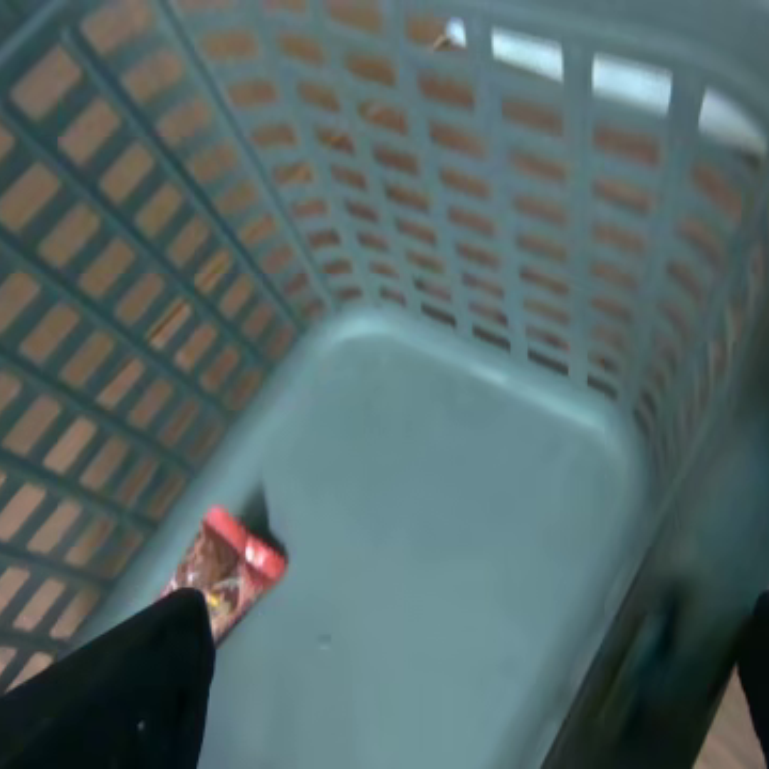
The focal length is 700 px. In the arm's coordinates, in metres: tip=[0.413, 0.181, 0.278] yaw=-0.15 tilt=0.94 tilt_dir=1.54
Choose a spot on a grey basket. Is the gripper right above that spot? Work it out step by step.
Grey basket: pixel (428, 268)
Going straight down, the gripper lands at: (552, 710)
Gap right in the picture ≈ -0.047 m
Gap up in the picture ≈ 0.189 m
Picture right, in the arm's axes = (cos(yaw), sin(yaw)) = (cos(-0.15), sin(-0.15)) = (0.989, -0.149)
Picture up, in the arm's axes = (-sin(yaw), cos(yaw)) = (0.149, 0.989)
Move = gap right × picture right + gap up × picture up = -0.047 × (0.989, -0.149) + 0.189 × (0.149, 0.989) = (-0.018, 0.194) m
New position = tip + move = (0.413, 0.181) + (-0.018, 0.194) = (0.395, 0.375) m
Length of the move = √((-0.018)² + 0.194²) = 0.195 m
Lined up (within 0.02 m)? 0.195 ≥ 0.02, so no
